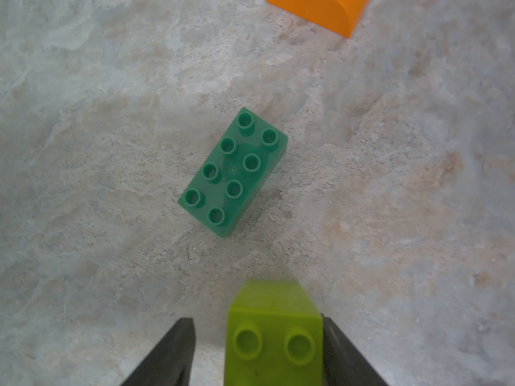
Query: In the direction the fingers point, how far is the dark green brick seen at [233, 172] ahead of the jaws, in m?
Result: 0.04
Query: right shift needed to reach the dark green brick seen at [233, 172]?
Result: No.
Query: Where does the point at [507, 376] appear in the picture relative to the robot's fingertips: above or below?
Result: Below.
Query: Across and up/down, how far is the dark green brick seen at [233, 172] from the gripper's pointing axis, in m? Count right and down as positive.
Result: -0.01, -0.05
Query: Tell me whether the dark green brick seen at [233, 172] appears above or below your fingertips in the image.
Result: Above.
